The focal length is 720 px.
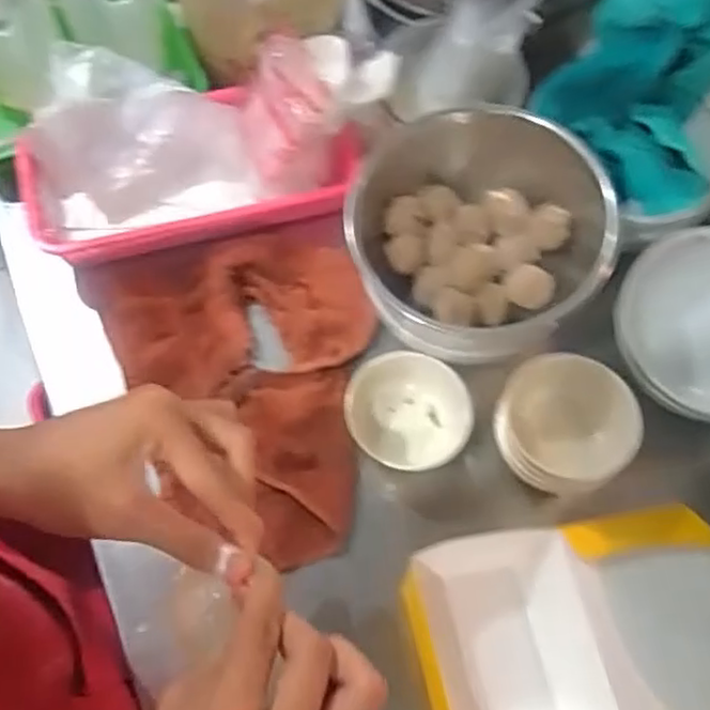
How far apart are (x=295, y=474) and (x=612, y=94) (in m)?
0.411

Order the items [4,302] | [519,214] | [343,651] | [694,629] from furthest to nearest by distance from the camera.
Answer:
[4,302] > [519,214] > [694,629] > [343,651]

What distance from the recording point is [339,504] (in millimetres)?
550

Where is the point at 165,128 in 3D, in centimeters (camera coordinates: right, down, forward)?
(-16.9, -20.1, 64.3)

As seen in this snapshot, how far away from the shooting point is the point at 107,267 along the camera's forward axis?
24.92 inches

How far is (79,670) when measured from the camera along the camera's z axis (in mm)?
446

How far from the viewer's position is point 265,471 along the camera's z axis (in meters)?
0.566

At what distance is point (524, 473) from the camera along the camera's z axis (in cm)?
51.9

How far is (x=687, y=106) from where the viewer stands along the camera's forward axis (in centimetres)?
64.4

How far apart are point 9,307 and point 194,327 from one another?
1.347 m

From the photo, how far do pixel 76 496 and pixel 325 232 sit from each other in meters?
0.409

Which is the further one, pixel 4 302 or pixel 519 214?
pixel 4 302

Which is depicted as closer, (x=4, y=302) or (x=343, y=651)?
(x=343, y=651)

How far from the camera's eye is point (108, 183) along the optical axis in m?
0.652

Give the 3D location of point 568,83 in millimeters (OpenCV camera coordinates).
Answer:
(177, -224, 597)

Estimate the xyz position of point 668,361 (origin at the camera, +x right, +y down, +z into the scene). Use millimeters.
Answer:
(259, 6, 596)

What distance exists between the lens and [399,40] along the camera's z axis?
63.9cm

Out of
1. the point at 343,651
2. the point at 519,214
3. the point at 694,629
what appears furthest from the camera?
the point at 519,214

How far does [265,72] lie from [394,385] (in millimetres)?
263

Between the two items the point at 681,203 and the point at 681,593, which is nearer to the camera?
the point at 681,593

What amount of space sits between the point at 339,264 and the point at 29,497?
382 millimetres

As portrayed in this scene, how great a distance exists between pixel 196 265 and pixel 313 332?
127 millimetres

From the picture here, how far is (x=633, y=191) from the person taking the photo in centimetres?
64.1
